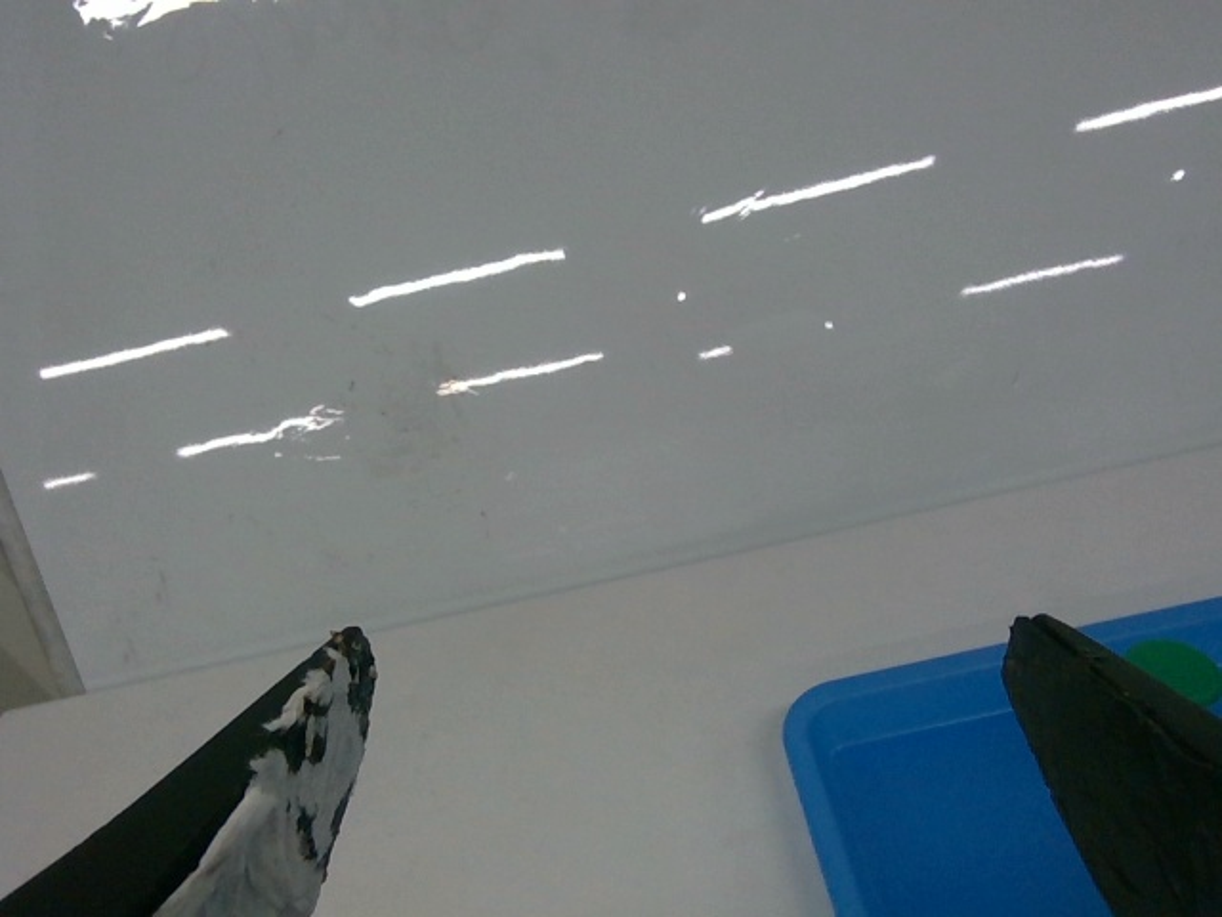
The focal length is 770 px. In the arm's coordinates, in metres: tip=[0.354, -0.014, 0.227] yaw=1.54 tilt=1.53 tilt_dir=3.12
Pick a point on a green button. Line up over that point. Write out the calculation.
Green button: pixel (1177, 663)
Where the gripper would land: below the picture
Gap right in the picture ≈ 0.201 m
Gap up in the picture ≈ 0.174 m
Picture right, in the arm's axes = (cos(yaw), sin(yaw)) = (cos(1.54), sin(1.54)) = (0.031, 1.000)
Picture up, in the arm's axes = (-sin(yaw), cos(yaw)) = (-1.000, 0.031)
Move = gap right × picture right + gap up × picture up = 0.201 × (0.031, 1.000) + 0.174 × (-1.000, 0.031) = (-0.168, 0.206) m
Target = tip + move = (0.354, -0.014) + (-0.168, 0.206) = (0.186, 0.192) m
Length of the move = √((-0.168)² + 0.206²) = 0.266 m
Lined up already (within 0.02 m)? 0.266 ≥ 0.02, so no
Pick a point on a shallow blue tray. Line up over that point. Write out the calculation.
Shallow blue tray: pixel (930, 816)
Where the gripper would land: below the picture
Gap right in the picture ≈ 0.083 m
Gap up in the picture ≈ 0.159 m
Picture right, in the arm's axes = (cos(yaw), sin(yaw)) = (cos(1.54), sin(1.54)) = (0.031, 1.000)
Picture up, in the arm's axes = (-sin(yaw), cos(yaw)) = (-1.000, 0.031)
Move = gap right × picture right + gap up × picture up = 0.083 × (0.031, 1.000) + 0.159 × (-1.000, 0.031) = (-0.156, 0.088) m
Target = tip + move = (0.354, -0.014) + (-0.156, 0.088) = (0.198, 0.074) m
Length of the move = √((-0.156)² + 0.088²) = 0.179 m
Lined up already (within 0.02 m)? 0.179 ≥ 0.02, so no
